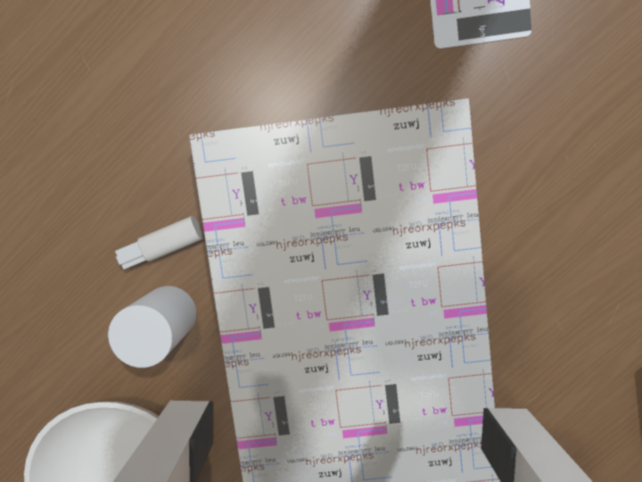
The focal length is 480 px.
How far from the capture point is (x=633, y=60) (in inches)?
10.69

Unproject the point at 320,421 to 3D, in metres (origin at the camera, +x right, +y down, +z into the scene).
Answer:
(0.000, 0.103, 0.276)

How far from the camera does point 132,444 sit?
30.4cm

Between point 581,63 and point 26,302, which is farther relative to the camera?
point 26,302

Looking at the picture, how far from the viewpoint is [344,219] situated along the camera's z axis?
26.1 centimetres

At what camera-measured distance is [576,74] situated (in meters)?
0.273

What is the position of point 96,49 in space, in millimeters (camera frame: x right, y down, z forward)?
(-129, -110, 278)

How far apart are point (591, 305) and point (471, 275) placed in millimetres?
87

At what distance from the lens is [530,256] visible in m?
0.287

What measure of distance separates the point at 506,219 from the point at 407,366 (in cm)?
10.3

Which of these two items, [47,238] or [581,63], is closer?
[581,63]

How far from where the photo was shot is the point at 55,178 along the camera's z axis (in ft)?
0.944

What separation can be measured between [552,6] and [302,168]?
166 millimetres

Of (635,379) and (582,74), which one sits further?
(635,379)

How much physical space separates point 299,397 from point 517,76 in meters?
0.220

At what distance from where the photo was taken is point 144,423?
0.301 meters

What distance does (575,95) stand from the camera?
27.5 centimetres
